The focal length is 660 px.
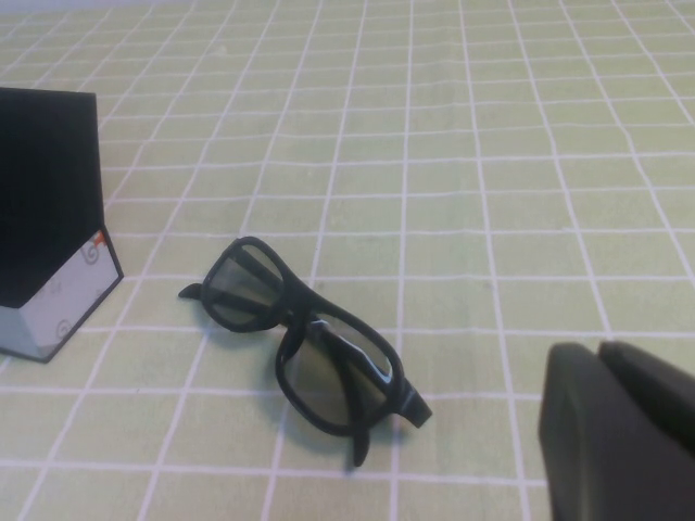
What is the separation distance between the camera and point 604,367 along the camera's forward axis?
10.3cm

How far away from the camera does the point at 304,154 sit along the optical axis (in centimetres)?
47.8

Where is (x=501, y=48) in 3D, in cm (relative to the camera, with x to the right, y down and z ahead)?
(13.7, -19.9, 58.3)

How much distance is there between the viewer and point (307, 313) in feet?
1.018

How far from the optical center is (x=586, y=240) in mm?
373

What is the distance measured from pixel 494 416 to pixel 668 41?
0.429 metres

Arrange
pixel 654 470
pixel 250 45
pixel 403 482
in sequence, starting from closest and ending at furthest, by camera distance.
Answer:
1. pixel 654 470
2. pixel 403 482
3. pixel 250 45

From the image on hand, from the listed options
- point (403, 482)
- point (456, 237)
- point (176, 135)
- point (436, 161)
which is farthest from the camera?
point (176, 135)

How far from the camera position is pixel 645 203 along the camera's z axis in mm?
394

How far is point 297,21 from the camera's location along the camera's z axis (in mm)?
685

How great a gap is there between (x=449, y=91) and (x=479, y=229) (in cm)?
18.4

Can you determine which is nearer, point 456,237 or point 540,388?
point 540,388

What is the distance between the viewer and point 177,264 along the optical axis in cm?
39.3

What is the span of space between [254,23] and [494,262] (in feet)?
1.478

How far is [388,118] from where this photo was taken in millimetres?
506

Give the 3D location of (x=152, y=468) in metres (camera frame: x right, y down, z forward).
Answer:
(-0.083, 0.083, 0.284)

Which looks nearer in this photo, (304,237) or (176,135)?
(304,237)

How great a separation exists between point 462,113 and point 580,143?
0.093 metres

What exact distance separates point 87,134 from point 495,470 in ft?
0.836

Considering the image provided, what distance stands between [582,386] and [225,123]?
47.2 cm

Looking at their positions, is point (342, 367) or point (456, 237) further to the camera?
point (456, 237)

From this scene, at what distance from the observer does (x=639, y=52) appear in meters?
0.549

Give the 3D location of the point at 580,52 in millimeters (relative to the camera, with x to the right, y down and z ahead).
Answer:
(198, -187, 560)
